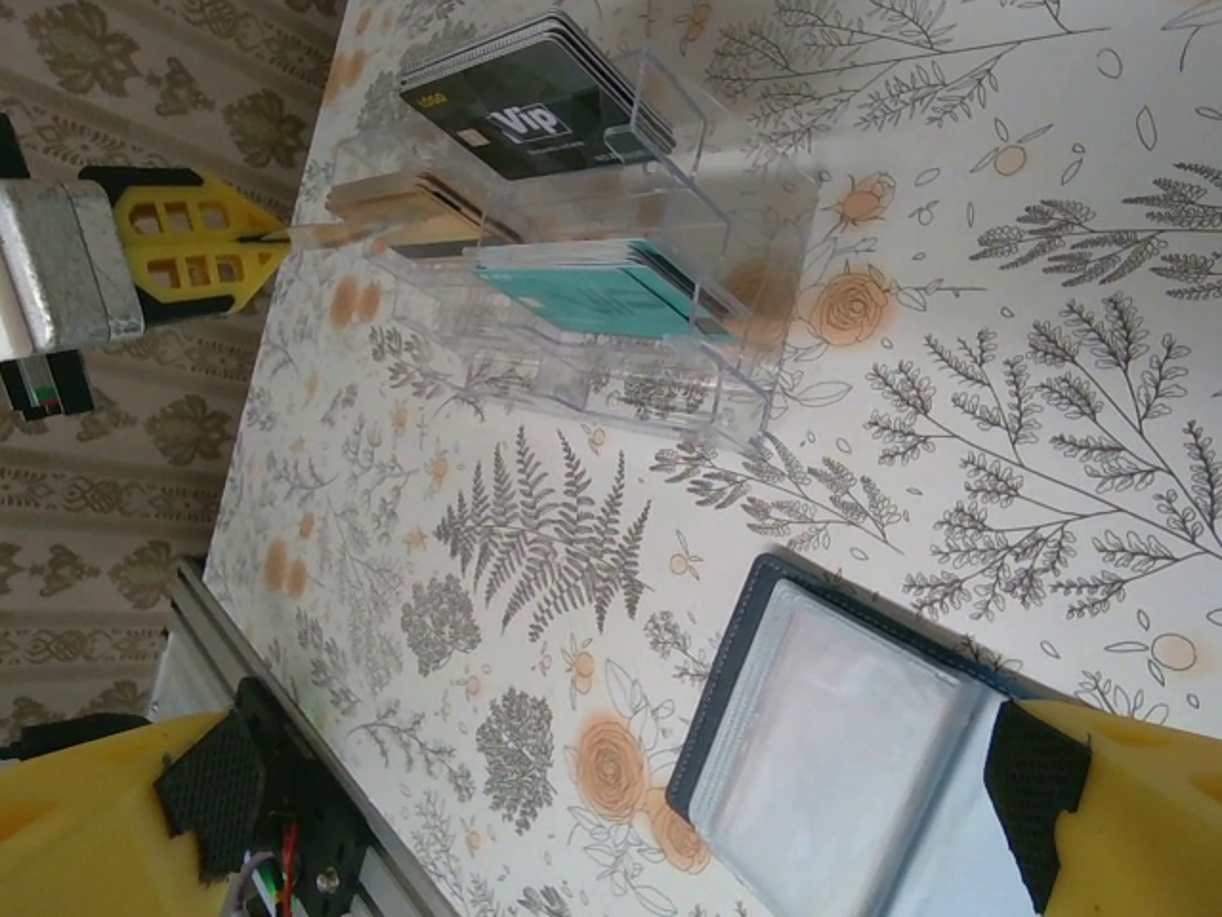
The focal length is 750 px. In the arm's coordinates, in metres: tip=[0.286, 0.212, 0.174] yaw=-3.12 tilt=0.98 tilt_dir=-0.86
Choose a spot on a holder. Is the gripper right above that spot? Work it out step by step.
Holder: at (841, 755)
Where the gripper would land: (1018, 687)
Error right in the picture ~ -0.050 m
Error up in the picture ~ -0.020 m
Picture right, in the arm's axes = (cos(yaw), sin(yaw)) = (cos(-3.12), sin(-3.12)) = (-1.000, -0.022)
Picture up, in the arm's axes = (-sin(yaw), cos(yaw)) = (0.022, -1.000)
Move = error right * picture right + error up * picture up = -0.050 * (-1.000, -0.022) + (-0.020) * (0.022, -1.000) = (0.050, 0.021) m
Goal = tip + move = (0.286, 0.212) + (0.050, 0.021) = (0.336, 0.233) m
Length of the move = sqrt(0.050**2 + 0.021**2) = 0.054 m
Lined up (within 0.02 m)? 0.054 >= 0.02, so no
